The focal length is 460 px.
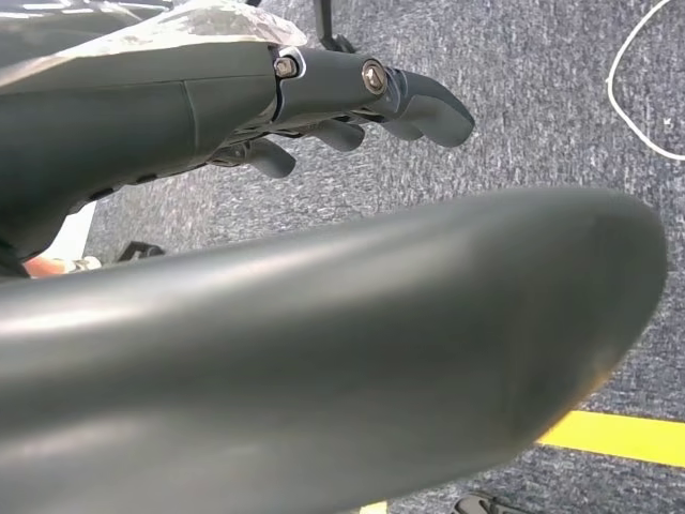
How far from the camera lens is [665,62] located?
593 mm

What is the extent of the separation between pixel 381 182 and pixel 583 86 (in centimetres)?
33.0

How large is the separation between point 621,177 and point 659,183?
0.043 metres

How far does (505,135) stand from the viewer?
68.9cm

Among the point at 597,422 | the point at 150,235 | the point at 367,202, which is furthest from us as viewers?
the point at 150,235

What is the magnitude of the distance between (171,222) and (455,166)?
697 millimetres

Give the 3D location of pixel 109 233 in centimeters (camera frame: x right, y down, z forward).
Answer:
(-63.2, -6.3, 124.9)

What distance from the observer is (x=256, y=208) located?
953mm

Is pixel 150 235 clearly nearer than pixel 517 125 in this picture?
No

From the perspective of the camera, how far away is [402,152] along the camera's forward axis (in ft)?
2.578

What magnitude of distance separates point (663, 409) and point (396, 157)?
516 mm

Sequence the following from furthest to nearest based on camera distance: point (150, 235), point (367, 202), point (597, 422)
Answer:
point (150, 235) → point (367, 202) → point (597, 422)

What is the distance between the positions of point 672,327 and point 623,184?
0.184 m

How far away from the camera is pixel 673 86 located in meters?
0.580

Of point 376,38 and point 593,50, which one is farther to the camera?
point 376,38

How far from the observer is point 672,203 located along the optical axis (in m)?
0.543

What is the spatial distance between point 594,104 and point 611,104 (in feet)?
0.071

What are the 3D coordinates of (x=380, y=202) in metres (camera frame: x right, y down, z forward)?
(0.064, -0.092, 0.784)

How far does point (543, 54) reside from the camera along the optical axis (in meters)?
0.692

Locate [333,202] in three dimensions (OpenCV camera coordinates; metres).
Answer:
(-0.017, -0.098, 0.842)

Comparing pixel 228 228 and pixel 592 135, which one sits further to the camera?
pixel 228 228

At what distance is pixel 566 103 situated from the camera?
0.650m

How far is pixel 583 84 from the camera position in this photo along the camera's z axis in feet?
2.116
